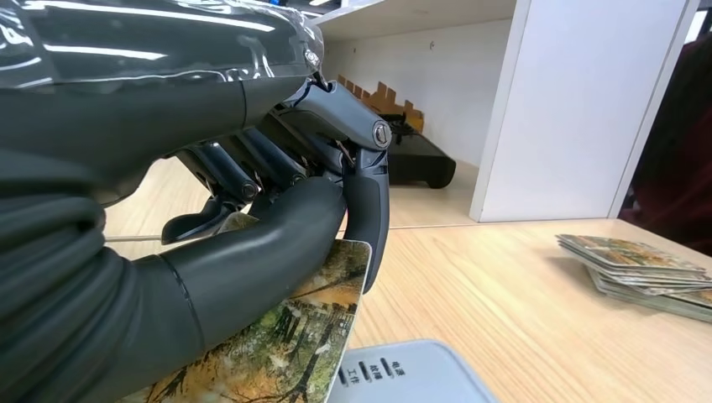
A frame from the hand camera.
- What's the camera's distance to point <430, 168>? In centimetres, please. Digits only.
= 47
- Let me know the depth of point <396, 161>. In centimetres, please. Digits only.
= 46
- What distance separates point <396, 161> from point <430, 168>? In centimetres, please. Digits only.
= 5
